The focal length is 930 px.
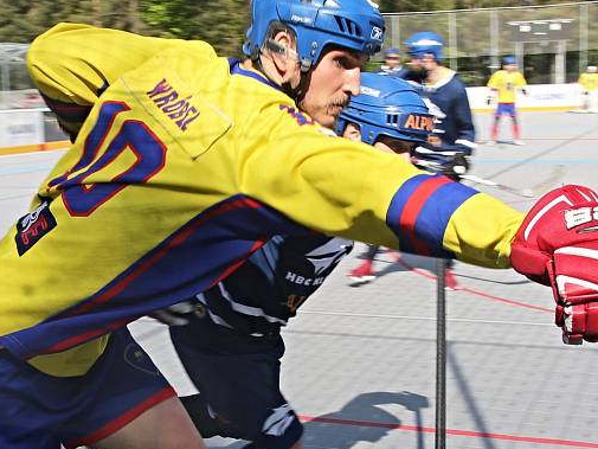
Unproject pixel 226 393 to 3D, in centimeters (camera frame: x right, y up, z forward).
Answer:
(-26, -60, 329)

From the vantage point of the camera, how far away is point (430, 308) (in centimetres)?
710

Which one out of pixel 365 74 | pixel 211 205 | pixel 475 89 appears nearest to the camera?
pixel 211 205

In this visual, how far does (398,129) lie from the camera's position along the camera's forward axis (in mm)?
4257

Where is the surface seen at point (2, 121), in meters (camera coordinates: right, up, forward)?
(-6.90, 2.40, 21.64)

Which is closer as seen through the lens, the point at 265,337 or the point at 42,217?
the point at 42,217

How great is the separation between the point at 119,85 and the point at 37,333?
57 cm

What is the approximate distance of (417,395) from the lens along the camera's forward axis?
510 cm

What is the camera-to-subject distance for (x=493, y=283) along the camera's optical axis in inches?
311

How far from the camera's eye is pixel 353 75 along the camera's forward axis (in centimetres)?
232

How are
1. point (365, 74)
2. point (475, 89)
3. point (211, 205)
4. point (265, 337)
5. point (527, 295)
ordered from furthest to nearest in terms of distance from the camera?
point (475, 89) → point (527, 295) → point (365, 74) → point (265, 337) → point (211, 205)

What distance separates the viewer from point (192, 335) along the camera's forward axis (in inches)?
131

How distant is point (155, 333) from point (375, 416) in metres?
2.14

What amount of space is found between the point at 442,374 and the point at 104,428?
1.22 m

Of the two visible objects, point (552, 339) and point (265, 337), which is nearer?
point (265, 337)

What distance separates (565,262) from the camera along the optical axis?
147 centimetres

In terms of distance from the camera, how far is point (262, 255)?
127 inches

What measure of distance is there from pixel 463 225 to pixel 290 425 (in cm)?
193

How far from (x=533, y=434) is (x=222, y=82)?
324 cm

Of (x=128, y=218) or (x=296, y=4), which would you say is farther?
(x=296, y=4)

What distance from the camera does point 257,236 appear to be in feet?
5.92

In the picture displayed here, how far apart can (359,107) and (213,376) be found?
5.05 feet

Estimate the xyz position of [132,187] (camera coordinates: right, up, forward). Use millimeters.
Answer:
(-327, 72, 1822)
